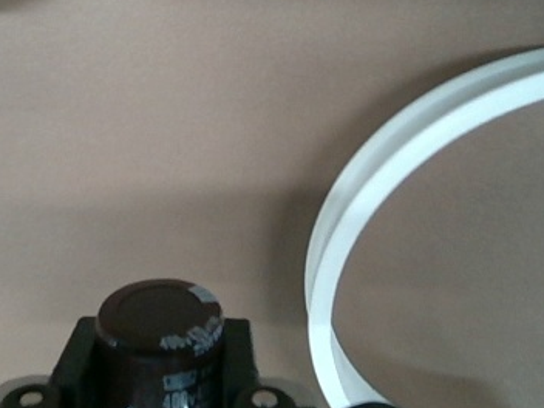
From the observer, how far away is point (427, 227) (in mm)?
206

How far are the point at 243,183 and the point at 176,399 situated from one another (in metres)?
0.084

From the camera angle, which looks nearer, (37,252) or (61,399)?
(61,399)

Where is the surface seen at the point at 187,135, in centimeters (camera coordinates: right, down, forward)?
(-2.7, -2.2, 19.0)

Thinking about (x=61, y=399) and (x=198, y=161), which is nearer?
(x=61, y=399)

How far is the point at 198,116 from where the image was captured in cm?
18.7

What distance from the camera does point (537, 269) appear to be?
212 millimetres

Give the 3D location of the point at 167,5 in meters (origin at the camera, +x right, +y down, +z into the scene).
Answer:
(-0.031, -0.059, 0.171)

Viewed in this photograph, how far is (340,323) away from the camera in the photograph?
0.223 metres

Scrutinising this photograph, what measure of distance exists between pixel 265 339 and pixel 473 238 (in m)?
0.081

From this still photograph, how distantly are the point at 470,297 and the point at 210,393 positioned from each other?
0.116 metres

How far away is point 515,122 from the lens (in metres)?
0.189

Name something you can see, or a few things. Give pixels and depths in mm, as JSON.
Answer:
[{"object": "dark round capacitor", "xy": [161, 390], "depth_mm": 127}]

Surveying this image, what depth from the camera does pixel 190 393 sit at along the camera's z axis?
0.131 m

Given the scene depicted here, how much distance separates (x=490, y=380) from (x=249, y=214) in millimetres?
110

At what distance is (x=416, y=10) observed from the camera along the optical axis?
0.568 ft

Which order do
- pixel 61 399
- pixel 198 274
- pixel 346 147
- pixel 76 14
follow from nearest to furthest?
pixel 61 399 < pixel 76 14 < pixel 346 147 < pixel 198 274

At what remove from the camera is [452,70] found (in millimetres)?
182
